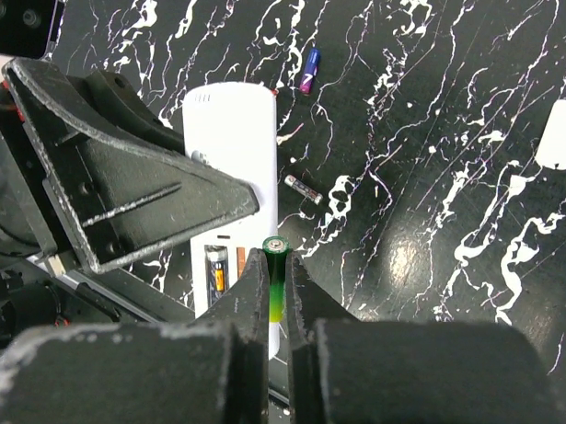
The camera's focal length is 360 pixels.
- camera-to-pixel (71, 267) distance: 16.4 cm
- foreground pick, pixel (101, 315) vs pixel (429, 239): Pixel (429, 239)
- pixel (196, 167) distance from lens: 16.0 cm
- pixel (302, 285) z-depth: 10.4 cm
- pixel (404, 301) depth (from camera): 34.3 cm
